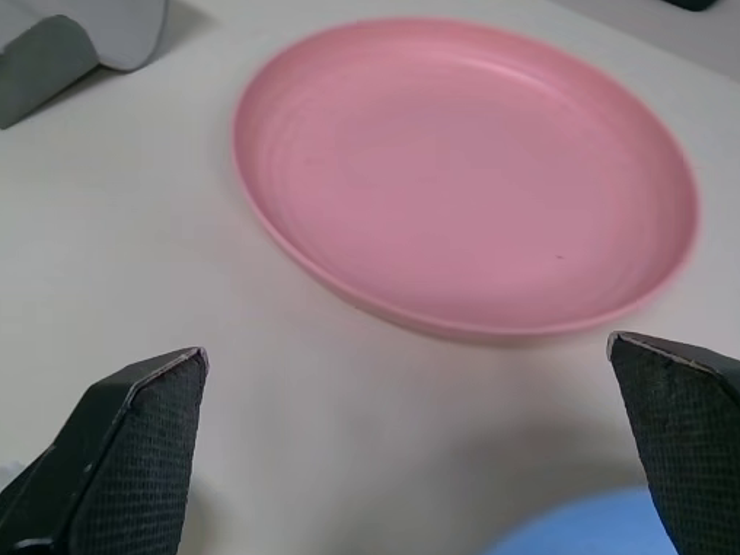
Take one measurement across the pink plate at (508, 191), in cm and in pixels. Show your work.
True size ≈ 19.9 cm
Opposite edges: (235, 128), (694, 234)
Size in the image = sqrt((694 - 235)^2 + (234 - 128)^2) = 471 px
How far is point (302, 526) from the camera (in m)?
0.168
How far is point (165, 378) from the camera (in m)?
0.082
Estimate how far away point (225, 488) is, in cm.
17.3
